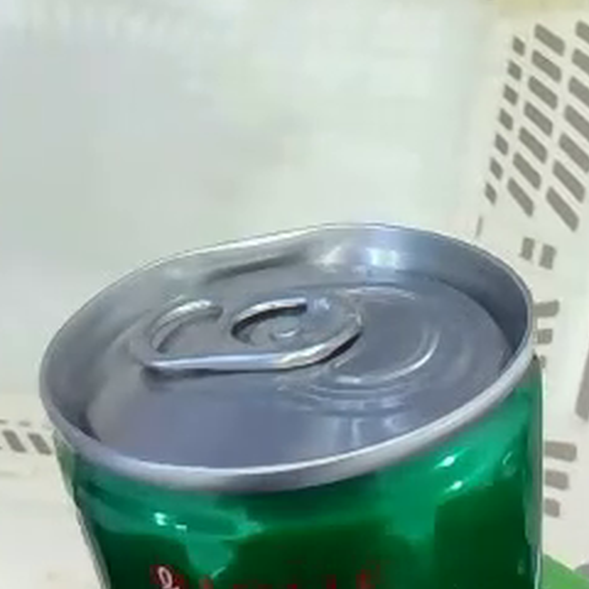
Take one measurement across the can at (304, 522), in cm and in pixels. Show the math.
True span ≈ 5.0 cm
Endpoints: (94, 555), (533, 488)
Span in pixels = √((533 − 94)² + (555 − 488)²) = 444 px
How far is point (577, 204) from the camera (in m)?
0.336
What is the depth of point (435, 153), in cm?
43.8
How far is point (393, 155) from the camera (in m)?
0.435
